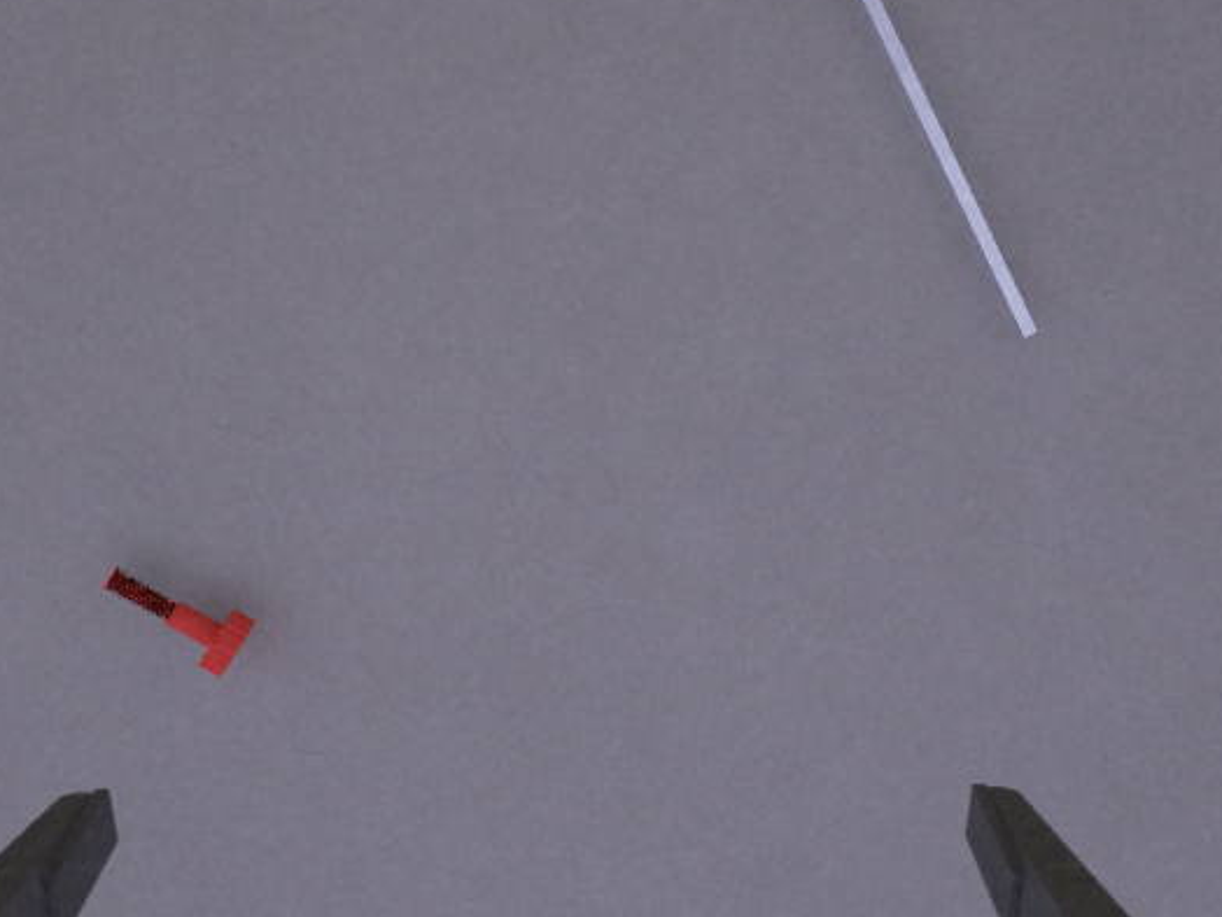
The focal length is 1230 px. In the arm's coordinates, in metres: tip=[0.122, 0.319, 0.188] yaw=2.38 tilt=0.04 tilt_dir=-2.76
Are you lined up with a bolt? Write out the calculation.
Bolt: pixel (187, 621)
Where the gripper would land: (559, 454)
Gap right in the picture ≈ -0.082 m
Gap up in the picture ≈ -0.036 m
Picture right, in the arm's axes = (cos(yaw), sin(yaw)) = (cos(2.38), sin(2.38)) = (-0.724, 0.690)
Picture up, in the arm's axes = (-sin(yaw), cos(yaw)) = (-0.690, -0.724)
Move = gap right · picture right + gap up · picture up = -0.082 · (-0.724, 0.690) + (-0.036) · (-0.690, -0.724) = (0.084, -0.031) m
New position = tip + move = (0.122, 0.319) + (0.084, -0.031) = (0.206, 0.288) m
Length of the move = √(0.084² + (-0.031)²) = 0.090 m
Lined up (within 0.02 m)? 0.090 ≥ 0.02, so no
